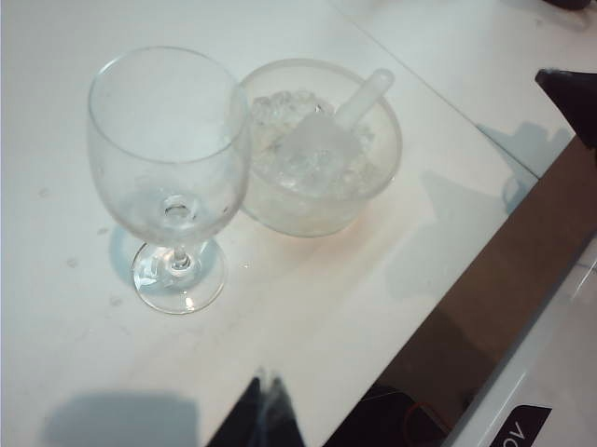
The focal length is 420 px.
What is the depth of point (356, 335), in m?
0.36
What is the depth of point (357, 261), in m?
0.39
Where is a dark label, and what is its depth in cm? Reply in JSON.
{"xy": [519, 432], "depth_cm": 37.5}
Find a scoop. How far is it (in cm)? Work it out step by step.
Position in the image: (318, 151)
Edge pixels: (323, 114), (361, 153)
Span in pixels = sqrt((361 - 323)^2 + (153 - 114)^2) = 54 px
Physical span: about 4.7 cm
Distance = focal length * physical span / span in pixels = 420 * 4.7 / 54 = 36.6 cm
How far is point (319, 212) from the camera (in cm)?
34.7
